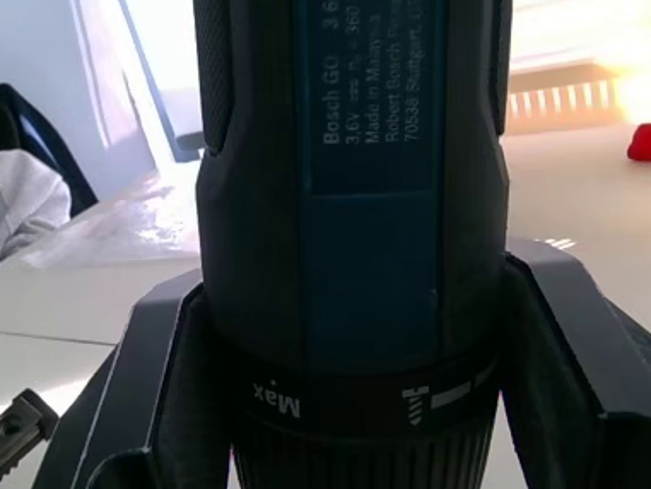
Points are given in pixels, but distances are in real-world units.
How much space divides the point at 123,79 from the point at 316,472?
115.3 centimetres

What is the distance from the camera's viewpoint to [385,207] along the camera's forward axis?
0.223ft

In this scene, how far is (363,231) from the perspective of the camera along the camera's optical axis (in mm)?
69

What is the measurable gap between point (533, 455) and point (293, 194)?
1.54 inches

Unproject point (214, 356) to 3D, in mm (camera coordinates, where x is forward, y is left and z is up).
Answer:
(85, 14, -14)

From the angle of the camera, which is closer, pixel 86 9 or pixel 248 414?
pixel 248 414

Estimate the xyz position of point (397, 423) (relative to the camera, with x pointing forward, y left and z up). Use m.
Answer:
(0.077, -0.008, -0.020)

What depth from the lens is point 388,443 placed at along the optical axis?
7.8 cm

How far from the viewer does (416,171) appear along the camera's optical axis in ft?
0.221

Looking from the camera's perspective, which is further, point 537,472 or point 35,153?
point 35,153

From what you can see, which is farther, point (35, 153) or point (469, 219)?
point (35, 153)

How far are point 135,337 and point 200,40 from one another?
0.034 metres

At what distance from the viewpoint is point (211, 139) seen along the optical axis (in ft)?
0.238

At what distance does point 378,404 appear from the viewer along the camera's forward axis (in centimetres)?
7.5

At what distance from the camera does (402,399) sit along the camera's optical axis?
76mm

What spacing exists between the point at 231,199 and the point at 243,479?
45 mm

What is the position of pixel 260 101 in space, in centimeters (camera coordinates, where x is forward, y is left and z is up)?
(6.5, 0.6, 1.4)

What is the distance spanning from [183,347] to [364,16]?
0.040 metres

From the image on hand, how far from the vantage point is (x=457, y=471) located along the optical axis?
0.086m

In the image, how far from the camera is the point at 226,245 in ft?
0.244
